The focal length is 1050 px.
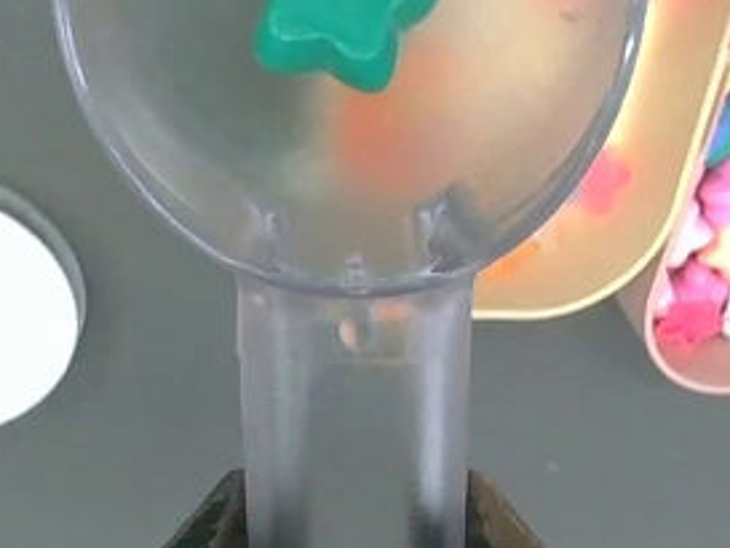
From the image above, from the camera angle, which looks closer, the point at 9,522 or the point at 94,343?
the point at 94,343

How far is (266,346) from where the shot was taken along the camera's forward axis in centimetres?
11.5

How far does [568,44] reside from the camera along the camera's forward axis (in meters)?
0.113

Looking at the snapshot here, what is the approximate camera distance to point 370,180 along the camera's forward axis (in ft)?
0.369

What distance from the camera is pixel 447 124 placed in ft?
0.373

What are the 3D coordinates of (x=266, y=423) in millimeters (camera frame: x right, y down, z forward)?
(-11, 17, 118)

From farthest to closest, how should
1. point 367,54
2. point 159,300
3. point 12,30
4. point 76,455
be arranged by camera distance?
1. point 76,455
2. point 159,300
3. point 12,30
4. point 367,54

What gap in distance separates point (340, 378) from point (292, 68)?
0.033 meters

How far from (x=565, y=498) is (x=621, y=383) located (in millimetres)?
57

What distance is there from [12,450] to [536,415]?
18.3 cm

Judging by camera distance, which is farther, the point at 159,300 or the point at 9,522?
the point at 9,522

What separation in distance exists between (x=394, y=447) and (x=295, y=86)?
41 mm

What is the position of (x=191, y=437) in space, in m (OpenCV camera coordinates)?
(-0.059, 0.056, 0.355)

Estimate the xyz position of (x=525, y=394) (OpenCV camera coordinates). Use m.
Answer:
(0.058, 0.043, 0.373)

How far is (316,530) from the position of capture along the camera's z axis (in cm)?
11.9

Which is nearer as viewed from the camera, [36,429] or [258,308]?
[258,308]

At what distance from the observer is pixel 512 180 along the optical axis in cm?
11.4

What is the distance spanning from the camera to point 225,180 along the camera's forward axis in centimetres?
11.1

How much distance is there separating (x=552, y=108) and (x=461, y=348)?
1.11 inches

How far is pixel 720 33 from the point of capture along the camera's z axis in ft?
0.896

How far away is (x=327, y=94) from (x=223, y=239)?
0.061 feet

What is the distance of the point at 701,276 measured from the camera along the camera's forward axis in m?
0.340

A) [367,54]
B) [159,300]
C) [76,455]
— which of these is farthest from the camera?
[76,455]
